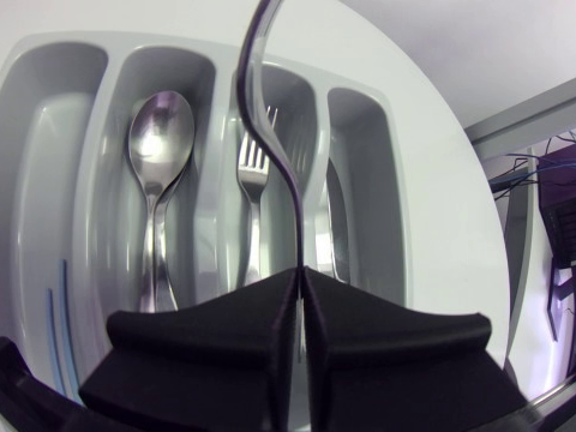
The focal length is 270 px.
**Which one is closer to the lens, point (258, 231) or the spoon near (159, 132), in this image?
A. point (258, 231)
B. the spoon near (159, 132)**
B

**Check the photo: how much farther is point (533, 159) than the fork near (252, 162)?
A. 255 mm
B. 827 mm
C. 460 mm
D. 1489 mm**
C

**Need depth of point (405, 48) from the camera.
A. 280 mm
B. 452 mm**
B

**Compared with point (125, 133), is point (385, 91) farther from the camera?
A. No
B. Yes**
B

**For this image, is the camera closer to point (473, 295) or not, when compared with point (121, 239)?
A. No
B. Yes**
A

